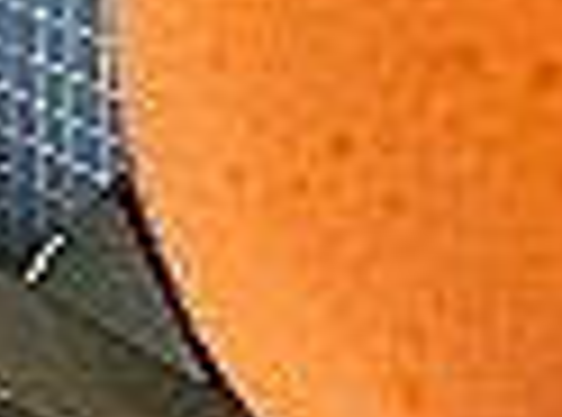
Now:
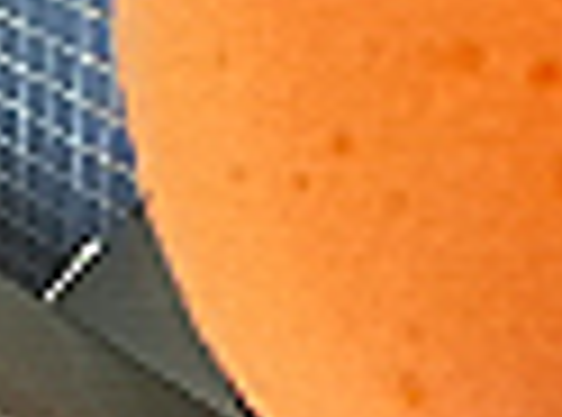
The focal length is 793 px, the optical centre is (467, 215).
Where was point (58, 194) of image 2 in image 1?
[28, 203]
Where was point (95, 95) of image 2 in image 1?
[55, 98]
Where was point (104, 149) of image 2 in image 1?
[67, 151]
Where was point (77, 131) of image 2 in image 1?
[39, 135]
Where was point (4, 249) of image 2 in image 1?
out of view
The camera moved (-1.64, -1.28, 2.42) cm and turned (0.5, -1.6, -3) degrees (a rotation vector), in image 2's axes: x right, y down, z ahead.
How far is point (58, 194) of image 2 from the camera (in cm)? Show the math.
In image 1: (28, 203)
Lens distortion: small
Corrected for the turn = (28, 203) rotated by (-0.5, 1.6, 3) degrees = (58, 188)
Disparity in y = 188 - 194 = -6 px, too small to triangulate
Depth ≈ 93.0 cm
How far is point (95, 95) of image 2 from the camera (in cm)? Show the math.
In image 1: (55, 98)
Lens distortion: small
Corrected for the turn = (55, 98) rotated by (-0.5, 1.6, 3) degrees = (90, 86)
Disparity in y = 86 - 95 = -9 px, too small to triangulate
Depth ≈ 84.9 cm
